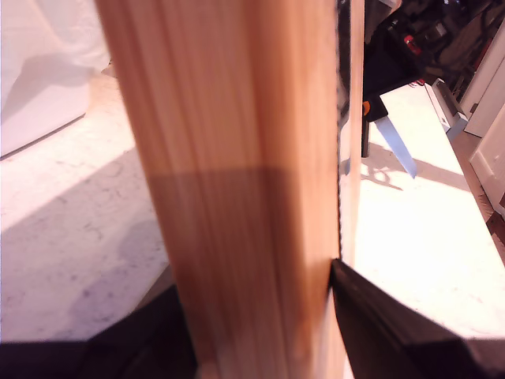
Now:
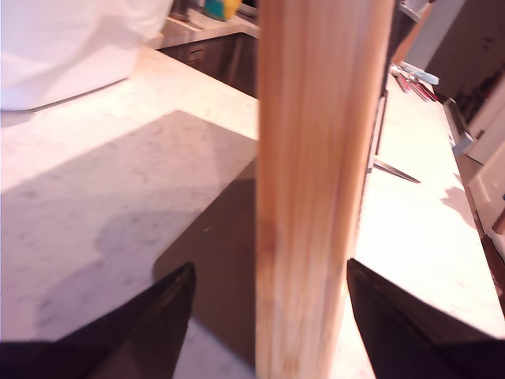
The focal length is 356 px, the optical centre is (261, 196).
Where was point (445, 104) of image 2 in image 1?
[434, 85]
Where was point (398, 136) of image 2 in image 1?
hidden
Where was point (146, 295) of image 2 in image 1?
on the gripper
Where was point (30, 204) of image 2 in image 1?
out of view
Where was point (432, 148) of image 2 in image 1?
[426, 138]
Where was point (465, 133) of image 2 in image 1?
[459, 113]
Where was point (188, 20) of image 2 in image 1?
hidden
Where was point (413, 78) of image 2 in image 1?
hidden
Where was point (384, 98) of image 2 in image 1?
hidden
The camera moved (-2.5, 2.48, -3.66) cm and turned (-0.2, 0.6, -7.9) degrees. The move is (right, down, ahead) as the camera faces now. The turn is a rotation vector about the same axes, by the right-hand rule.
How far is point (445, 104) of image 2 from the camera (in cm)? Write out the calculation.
In image 1: (434, 85)
Lens distortion: small
With the camera's turn undone = (434, 85) rotated by (0.2, -0.6, 7.9) degrees = (443, 109)
Disparity in y = 109 - 104 = 5 px, too small to triangulate
Depth by eye ≈ 94.9 cm
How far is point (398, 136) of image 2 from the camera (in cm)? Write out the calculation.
In image 1: hidden, so can't triangulate
Depth by eye ≈ 59.6 cm
